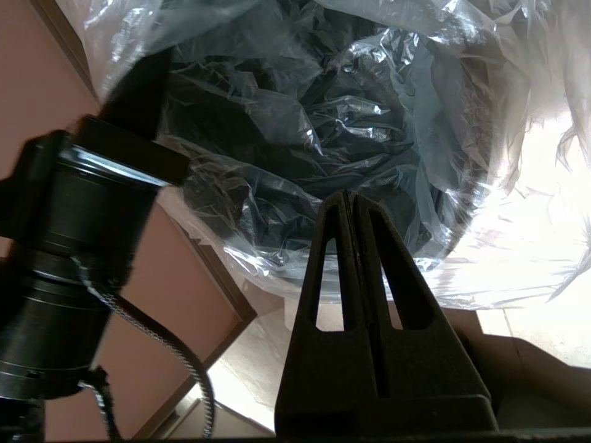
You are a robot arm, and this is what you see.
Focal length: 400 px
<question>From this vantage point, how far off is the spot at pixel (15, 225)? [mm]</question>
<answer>about 202 mm</answer>
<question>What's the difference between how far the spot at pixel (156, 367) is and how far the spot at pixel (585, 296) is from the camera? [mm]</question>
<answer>about 393 mm</answer>
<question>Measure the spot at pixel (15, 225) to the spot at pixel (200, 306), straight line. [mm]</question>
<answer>about 743 mm</answer>
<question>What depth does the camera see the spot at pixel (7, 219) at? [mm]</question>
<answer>about 202 mm</answer>
